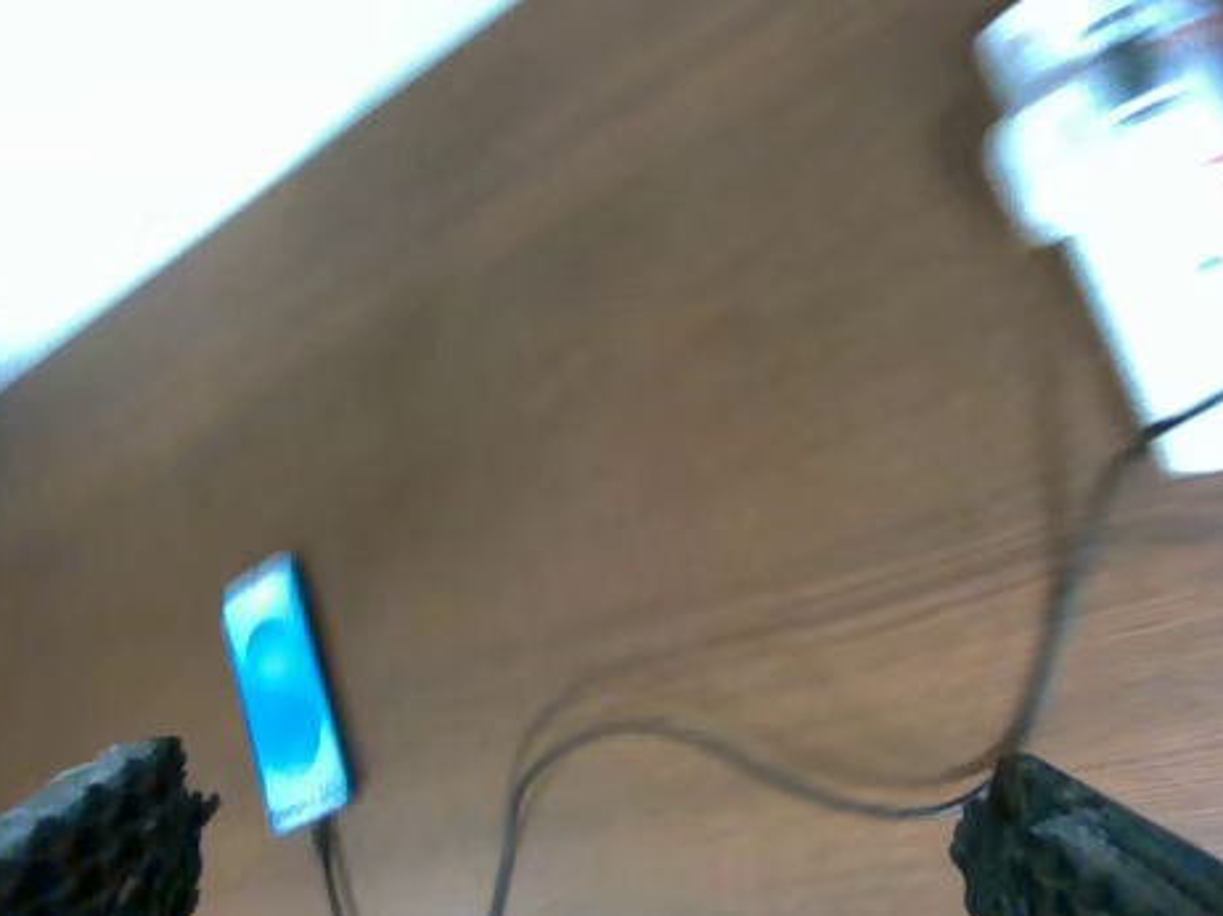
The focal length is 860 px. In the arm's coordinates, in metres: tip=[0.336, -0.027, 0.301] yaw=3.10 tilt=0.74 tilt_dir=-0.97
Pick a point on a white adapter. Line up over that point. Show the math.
White adapter: at (1139, 154)
Spot straight below the gripper: (946, 647)
Gap right in the image: about 0.080 m
Gap up in the image: about 0.177 m
Image right, in the arm's axes = (cos(yaw), sin(yaw)) = (cos(3.10), sin(3.10)) = (-0.999, 0.042)
Image up, in the arm's axes = (-sin(yaw), cos(yaw)) = (-0.042, -0.999)
Move = gap right * image right + gap up * image up = 0.080 * (-0.999, 0.042) + 0.177 * (-0.042, -0.999) = (-0.087, -0.173) m
Target = tip + move = (0.336, -0.027) + (-0.087, -0.173) = (0.249, -0.200) m
Distance to move = sqrt((-0.087)^2 + (-0.173)^2) = 0.194 m
Already lined up (within 0.02 m)? 0.194 >= 0.02, so no
